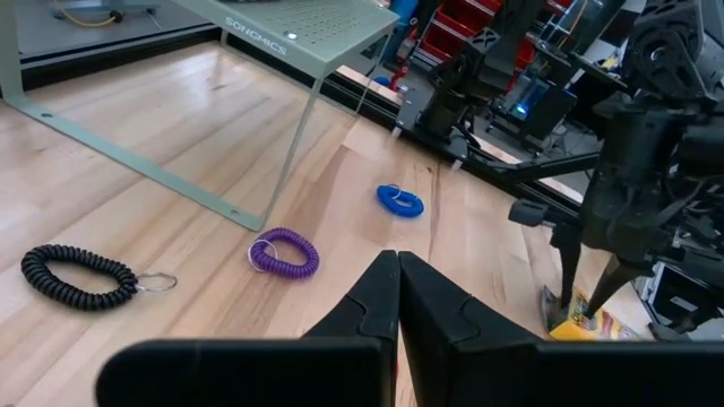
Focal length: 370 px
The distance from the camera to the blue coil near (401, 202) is 0.424 meters.
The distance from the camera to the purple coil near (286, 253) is 0.299 meters.
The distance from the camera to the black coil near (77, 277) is 0.214 meters.
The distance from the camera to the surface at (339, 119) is 0.527 meters.
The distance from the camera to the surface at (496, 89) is 0.508 meters.
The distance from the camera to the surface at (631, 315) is 0.467 meters.
